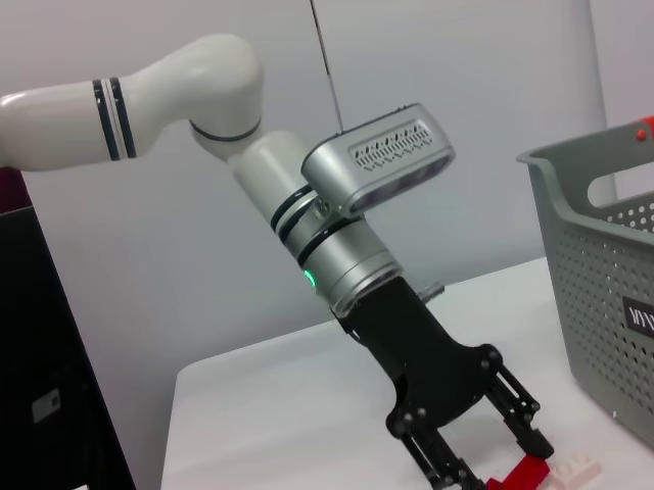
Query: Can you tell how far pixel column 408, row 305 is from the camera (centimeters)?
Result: 40.7 cm.
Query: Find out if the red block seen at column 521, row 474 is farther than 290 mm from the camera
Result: Yes.
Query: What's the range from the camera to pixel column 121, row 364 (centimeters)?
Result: 81.2 cm.
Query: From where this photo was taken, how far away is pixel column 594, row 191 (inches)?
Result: 33.8 in.
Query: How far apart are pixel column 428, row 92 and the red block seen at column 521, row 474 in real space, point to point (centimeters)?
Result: 53.7 cm.
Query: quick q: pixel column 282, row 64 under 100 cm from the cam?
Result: Yes.
